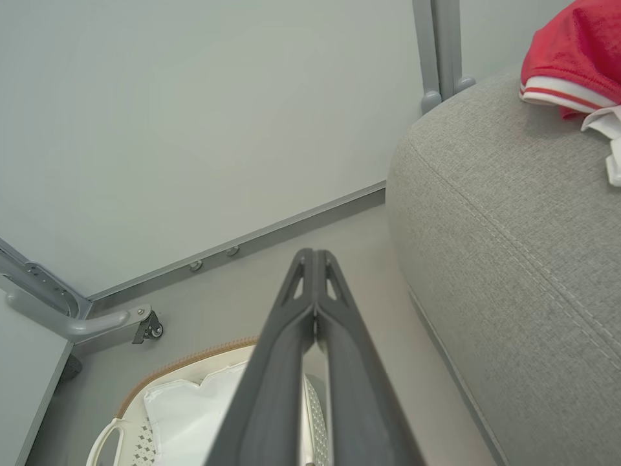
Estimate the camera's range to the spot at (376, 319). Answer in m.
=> 0.572 m
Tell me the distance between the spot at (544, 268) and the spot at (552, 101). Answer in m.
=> 0.120 m
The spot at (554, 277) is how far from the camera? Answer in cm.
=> 19.2 cm
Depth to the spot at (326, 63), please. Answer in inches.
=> 21.7 in
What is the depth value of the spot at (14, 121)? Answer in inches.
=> 20.5 in
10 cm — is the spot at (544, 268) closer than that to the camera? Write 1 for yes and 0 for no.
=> 0
